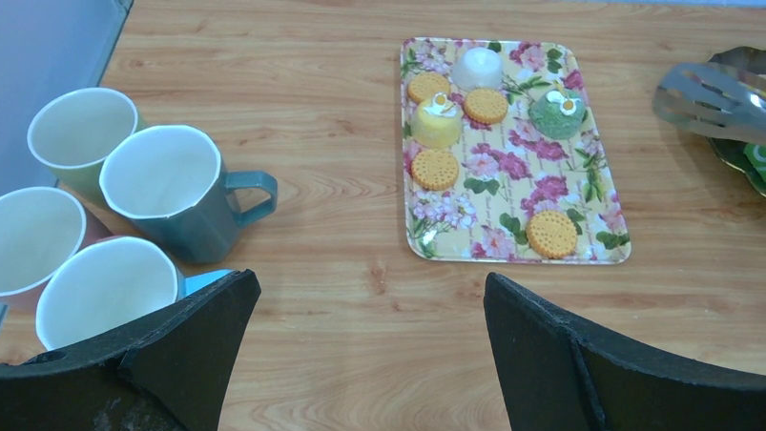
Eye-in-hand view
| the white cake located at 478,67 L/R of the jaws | right |
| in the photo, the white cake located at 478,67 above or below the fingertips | above |
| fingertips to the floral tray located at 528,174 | 34 cm |
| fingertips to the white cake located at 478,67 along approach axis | 36 cm |
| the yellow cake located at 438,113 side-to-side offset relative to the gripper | 7 cm to the right |
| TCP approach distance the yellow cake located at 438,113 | 28 cm |
